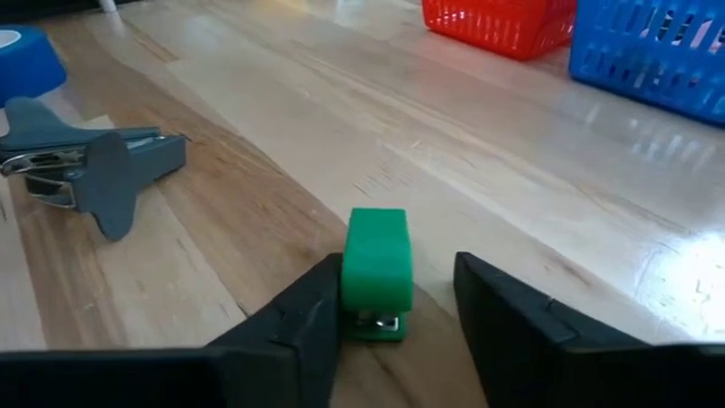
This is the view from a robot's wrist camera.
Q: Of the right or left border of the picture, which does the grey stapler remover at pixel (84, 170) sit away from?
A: right
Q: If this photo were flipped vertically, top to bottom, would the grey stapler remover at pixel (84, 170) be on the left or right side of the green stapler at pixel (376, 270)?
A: left
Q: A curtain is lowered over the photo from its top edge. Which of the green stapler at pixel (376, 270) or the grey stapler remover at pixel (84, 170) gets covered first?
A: the grey stapler remover
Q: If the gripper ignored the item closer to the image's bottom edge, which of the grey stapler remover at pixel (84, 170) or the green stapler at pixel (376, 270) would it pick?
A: the grey stapler remover
